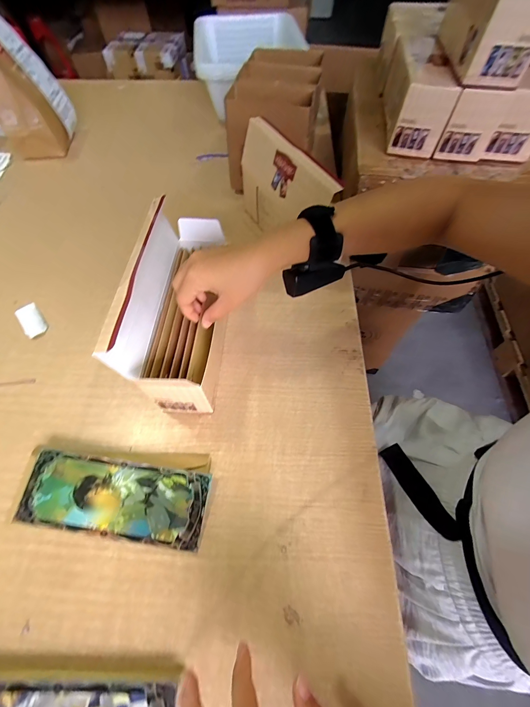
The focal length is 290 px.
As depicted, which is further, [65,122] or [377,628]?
[65,122]

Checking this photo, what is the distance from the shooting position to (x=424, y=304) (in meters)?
0.67

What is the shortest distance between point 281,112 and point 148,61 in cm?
197.1

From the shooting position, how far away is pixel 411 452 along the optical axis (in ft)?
1.47

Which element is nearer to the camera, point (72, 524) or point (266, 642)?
point (266, 642)

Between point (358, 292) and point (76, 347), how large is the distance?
1.848 ft

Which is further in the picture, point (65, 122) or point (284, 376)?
point (65, 122)

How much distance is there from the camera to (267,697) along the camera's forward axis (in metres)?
0.26

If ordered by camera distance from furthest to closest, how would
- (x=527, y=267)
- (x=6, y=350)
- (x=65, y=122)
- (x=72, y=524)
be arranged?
(x=65, y=122), (x=6, y=350), (x=72, y=524), (x=527, y=267)

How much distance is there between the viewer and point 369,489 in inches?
13.46

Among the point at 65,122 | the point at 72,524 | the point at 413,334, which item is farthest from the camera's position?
the point at 413,334

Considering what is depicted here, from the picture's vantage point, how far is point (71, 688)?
0.25 m

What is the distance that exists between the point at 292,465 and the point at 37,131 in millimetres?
863

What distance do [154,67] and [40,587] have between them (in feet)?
8.20

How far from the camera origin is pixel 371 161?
1.552ft

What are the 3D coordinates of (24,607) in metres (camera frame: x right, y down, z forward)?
(-0.238, 0.251, 0.289)

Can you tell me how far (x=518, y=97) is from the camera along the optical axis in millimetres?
405

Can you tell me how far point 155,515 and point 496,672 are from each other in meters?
0.42

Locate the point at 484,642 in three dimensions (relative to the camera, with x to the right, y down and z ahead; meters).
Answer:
(0.248, 0.328, 0.331)

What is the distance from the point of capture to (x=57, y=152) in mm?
677

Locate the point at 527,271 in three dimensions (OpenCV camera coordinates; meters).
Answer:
(0.238, -0.074, 0.264)

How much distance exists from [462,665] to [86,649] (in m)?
0.42

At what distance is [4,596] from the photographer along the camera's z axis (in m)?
0.29
